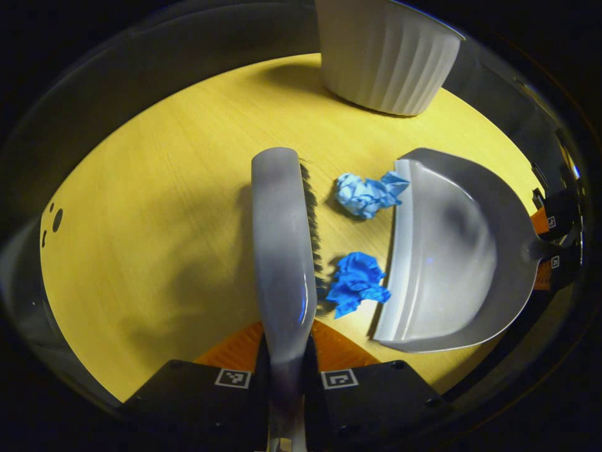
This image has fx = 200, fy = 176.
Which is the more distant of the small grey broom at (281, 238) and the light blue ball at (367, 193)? light blue ball
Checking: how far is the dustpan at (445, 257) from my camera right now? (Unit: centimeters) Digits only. 15.2
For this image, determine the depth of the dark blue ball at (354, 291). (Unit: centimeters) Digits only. 12.6
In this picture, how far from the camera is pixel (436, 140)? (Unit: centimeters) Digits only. 21.3
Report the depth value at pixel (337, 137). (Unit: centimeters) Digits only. 20.6
